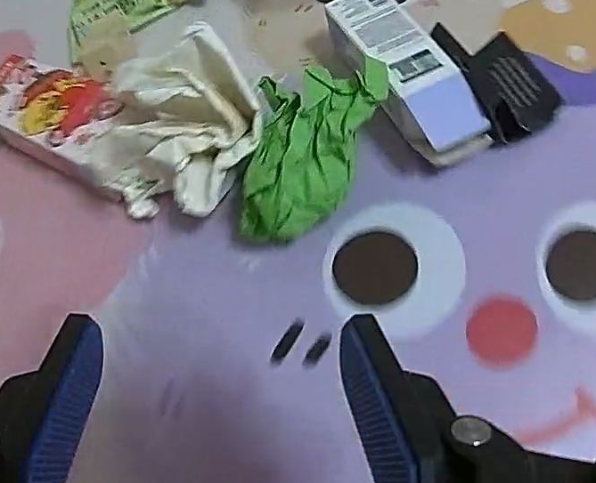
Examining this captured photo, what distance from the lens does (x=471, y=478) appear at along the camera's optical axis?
0.076 meters

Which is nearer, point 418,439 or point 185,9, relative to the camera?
point 418,439

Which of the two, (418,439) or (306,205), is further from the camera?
(306,205)

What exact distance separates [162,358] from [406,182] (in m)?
0.145

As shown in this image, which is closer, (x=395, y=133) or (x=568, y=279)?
(x=568, y=279)

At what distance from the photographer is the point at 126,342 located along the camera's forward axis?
0.845ft

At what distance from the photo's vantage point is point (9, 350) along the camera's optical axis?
267mm

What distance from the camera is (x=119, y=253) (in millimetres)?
280

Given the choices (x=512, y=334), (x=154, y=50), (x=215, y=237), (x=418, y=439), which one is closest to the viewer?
(x=418, y=439)

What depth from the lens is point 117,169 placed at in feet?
0.860

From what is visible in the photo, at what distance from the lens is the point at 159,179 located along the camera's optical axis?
0.264m

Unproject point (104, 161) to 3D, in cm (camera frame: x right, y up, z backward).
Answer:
(-9.6, 3.9, -25.9)

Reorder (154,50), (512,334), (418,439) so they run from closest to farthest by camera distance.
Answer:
(418,439)
(512,334)
(154,50)

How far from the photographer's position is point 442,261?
0.802ft

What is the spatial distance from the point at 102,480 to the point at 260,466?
77 mm

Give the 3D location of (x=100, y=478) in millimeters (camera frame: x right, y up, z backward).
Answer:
(-89, -115, -230)

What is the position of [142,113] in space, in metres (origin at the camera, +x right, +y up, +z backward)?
(-0.073, 0.060, -0.246)

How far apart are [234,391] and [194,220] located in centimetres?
9.3

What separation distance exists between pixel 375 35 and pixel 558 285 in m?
0.152

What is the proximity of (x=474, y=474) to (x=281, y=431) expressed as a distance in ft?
0.531

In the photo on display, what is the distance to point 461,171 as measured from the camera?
0.261 meters

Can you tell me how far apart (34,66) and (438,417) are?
324mm

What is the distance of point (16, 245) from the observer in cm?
29.6
